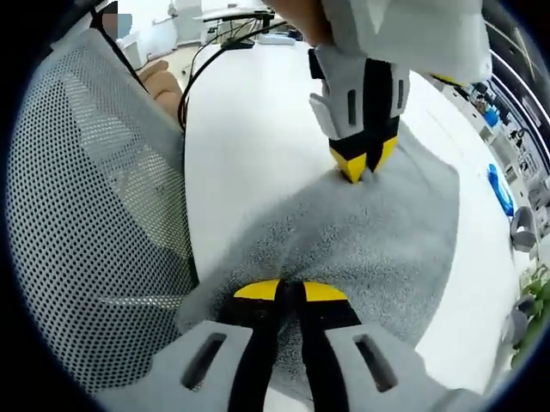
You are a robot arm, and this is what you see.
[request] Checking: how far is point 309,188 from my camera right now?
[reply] It's about 161 mm away.
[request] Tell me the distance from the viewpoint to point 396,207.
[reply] Estimated at 149 mm.
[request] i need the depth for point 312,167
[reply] That's 177 mm.
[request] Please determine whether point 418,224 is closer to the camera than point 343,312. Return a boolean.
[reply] False
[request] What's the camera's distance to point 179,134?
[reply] Somewhere near 183 mm.
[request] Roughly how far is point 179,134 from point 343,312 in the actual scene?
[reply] approx 232 mm
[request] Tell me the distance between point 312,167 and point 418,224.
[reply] About 122 mm apart.
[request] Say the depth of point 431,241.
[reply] 132 mm or so.
